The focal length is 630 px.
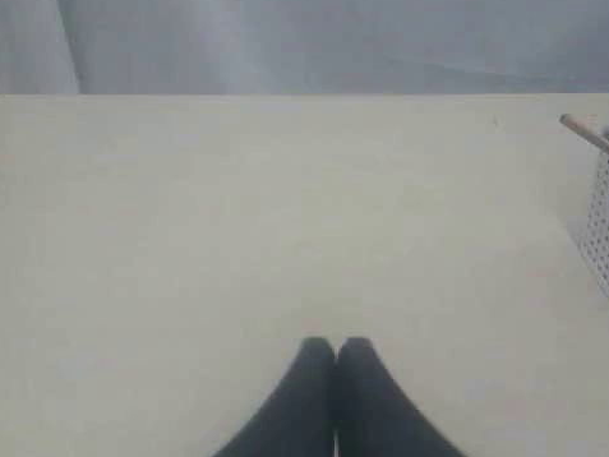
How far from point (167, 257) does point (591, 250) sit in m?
0.29

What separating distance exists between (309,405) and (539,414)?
0.922 ft

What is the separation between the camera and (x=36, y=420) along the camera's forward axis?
1.074ft

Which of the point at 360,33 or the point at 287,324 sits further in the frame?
the point at 360,33

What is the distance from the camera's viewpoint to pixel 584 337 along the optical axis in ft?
1.23

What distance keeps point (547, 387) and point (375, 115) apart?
1.184 feet

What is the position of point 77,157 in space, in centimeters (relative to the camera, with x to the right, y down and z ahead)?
(-19.4, -6.1, 55.3)

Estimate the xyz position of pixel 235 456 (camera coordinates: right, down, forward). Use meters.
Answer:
(-0.008, 0.027, 0.075)

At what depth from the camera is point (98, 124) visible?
60.7 centimetres

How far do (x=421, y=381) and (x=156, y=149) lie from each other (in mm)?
332

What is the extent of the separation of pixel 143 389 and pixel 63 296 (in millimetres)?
100

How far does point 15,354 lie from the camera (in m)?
0.36

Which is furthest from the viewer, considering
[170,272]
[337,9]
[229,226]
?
[337,9]

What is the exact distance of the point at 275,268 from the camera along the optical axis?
1.413 ft

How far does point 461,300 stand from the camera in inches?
15.89

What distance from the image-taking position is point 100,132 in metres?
0.59

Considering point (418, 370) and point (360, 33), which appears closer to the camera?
point (418, 370)

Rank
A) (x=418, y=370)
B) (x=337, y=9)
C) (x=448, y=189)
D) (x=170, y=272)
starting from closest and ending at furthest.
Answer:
(x=418, y=370), (x=170, y=272), (x=448, y=189), (x=337, y=9)

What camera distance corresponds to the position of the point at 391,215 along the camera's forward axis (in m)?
0.49

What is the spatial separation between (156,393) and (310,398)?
0.27 metres

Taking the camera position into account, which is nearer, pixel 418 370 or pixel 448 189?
pixel 418 370

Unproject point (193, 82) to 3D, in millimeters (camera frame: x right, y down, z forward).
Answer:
(-137, -182, 792)

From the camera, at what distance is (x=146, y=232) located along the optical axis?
0.46 metres
